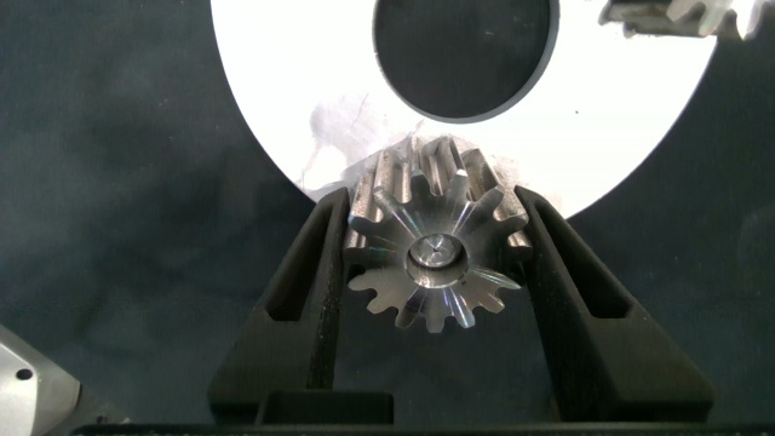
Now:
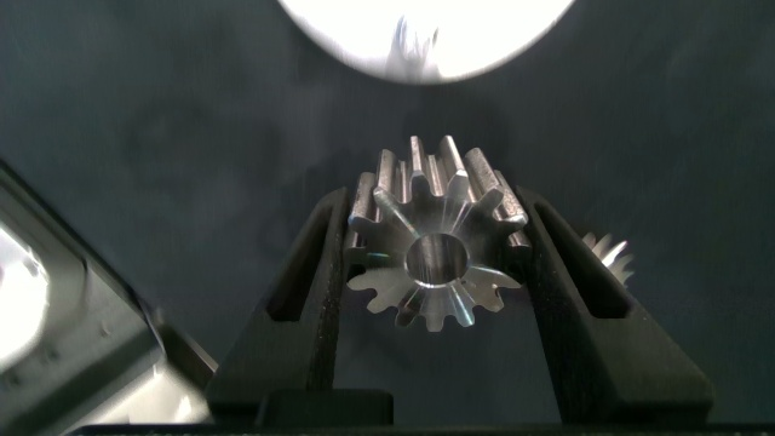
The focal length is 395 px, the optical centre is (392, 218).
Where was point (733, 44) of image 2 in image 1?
out of view
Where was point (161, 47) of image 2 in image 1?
[142, 205]
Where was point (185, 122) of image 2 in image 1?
[174, 276]
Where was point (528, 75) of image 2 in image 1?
hidden
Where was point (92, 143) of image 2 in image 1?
[71, 293]
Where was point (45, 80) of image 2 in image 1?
[13, 235]
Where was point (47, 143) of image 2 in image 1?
[21, 293]
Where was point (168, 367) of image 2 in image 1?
out of view
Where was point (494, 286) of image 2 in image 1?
on the gripper
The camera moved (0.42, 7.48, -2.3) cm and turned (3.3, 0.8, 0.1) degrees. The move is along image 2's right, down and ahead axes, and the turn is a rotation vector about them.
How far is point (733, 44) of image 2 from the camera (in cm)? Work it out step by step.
In image 1: out of view, so can't triangulate
Depth ≈ 16.0 cm
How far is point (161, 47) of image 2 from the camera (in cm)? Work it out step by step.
In image 1: (142, 205)
Lens distortion: small
With the camera's turn undone = (142, 205) rotated by (-3.3, -0.8, -0.1) degrees = (134, 228)
Parallax in y = 228 - 47 = 181 px
Pixels from centre = 228 - 218 = 10 px
Depth = (focal length · move down - pixels from centre · move ahead) / parallax = (395 · 7.48 - 10 · (-2.3)) / 181 = (2954.6 - (-23)) / 181 = 2977.6 / 181 = 16.5 cm
